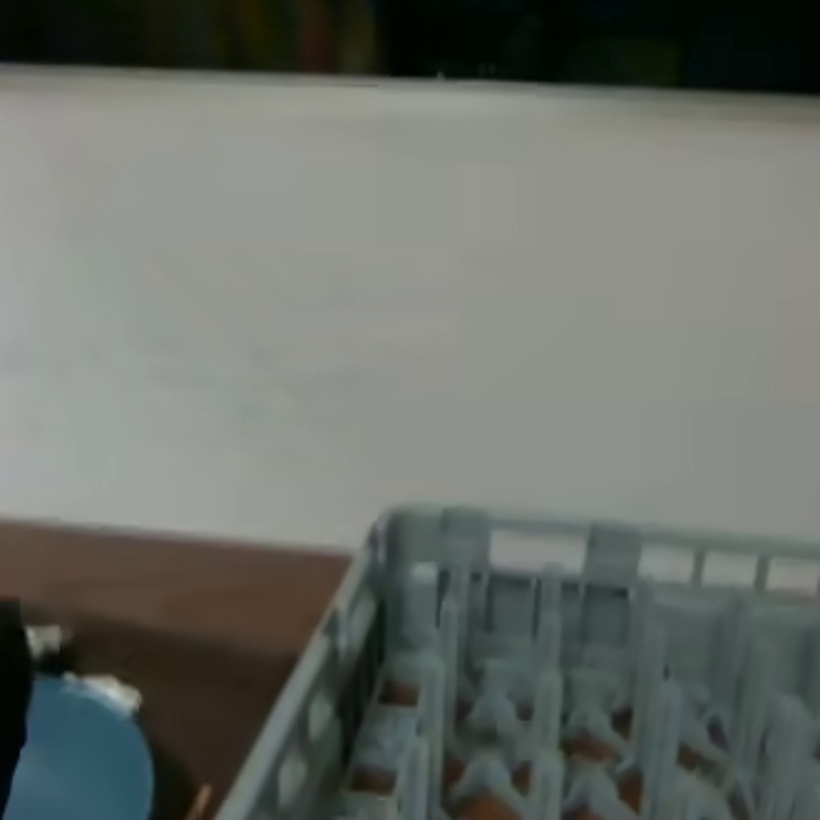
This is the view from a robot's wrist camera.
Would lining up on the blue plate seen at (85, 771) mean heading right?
nope
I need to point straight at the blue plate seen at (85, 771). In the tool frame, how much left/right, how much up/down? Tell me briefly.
Move 0.173 m left and 0.260 m down.
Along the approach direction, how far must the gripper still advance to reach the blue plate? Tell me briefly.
That'd be 0.192 m.
